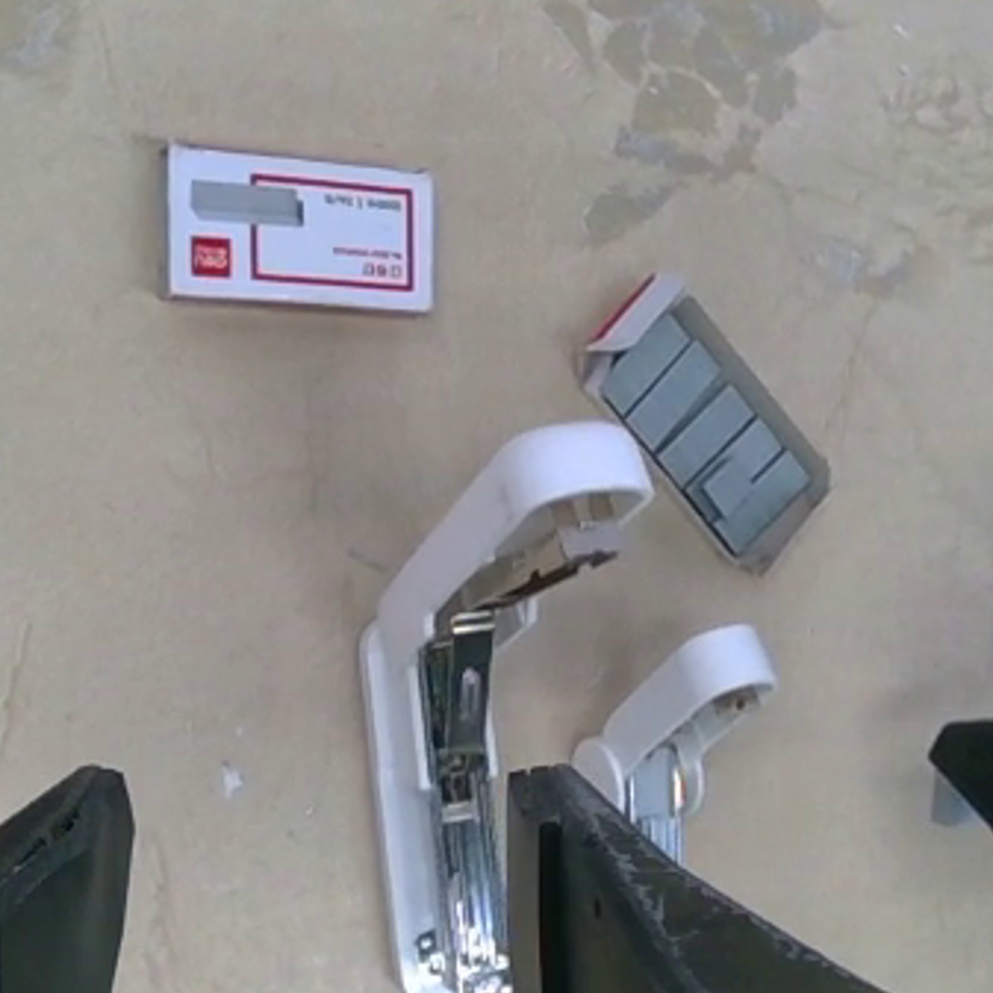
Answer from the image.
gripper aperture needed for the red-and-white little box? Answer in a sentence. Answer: The true width of the red-and-white little box is 0.037 metres.
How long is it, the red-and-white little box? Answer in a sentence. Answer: The length of the red-and-white little box is about 0.069 metres.
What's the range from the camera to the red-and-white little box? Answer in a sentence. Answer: Judging by eye, the red-and-white little box is 0.317 metres from the camera.
